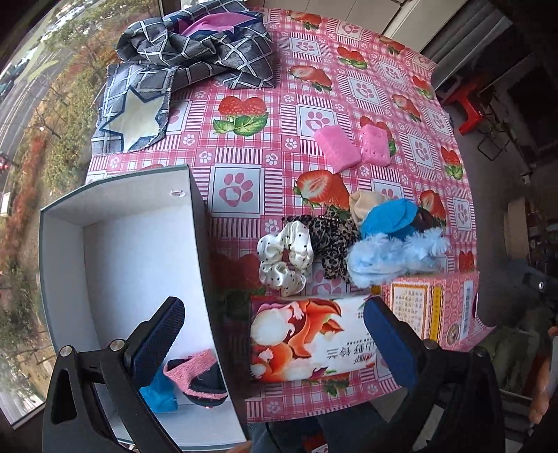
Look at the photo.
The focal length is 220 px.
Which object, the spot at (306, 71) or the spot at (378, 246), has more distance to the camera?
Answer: The spot at (306, 71)
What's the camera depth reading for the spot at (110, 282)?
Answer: 22.6cm
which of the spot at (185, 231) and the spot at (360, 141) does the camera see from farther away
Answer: The spot at (360, 141)
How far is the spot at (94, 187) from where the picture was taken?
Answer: 15.9cm
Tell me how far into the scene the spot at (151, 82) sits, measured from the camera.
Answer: 22.3cm
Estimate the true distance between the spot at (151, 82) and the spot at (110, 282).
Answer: 30.1cm
